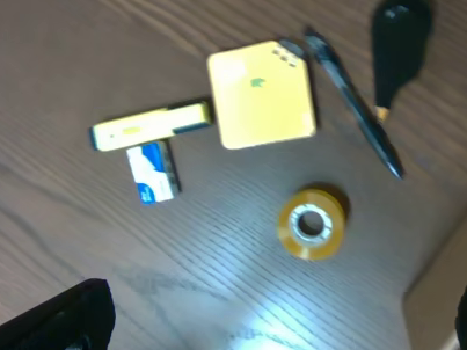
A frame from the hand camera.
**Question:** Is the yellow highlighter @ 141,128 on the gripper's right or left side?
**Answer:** Left

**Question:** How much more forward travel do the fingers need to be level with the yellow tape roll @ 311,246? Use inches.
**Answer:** 7.0 inches

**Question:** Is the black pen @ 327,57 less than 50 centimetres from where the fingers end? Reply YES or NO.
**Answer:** YES

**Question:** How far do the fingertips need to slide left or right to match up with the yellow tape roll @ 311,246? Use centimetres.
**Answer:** 2.4 centimetres right

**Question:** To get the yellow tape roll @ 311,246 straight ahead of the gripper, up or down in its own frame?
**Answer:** Down

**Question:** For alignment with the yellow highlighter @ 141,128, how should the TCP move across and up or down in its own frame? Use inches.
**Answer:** 4.9 inches left / 1.7 inches down

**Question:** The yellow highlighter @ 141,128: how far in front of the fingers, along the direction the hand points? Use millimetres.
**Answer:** 242 millimetres

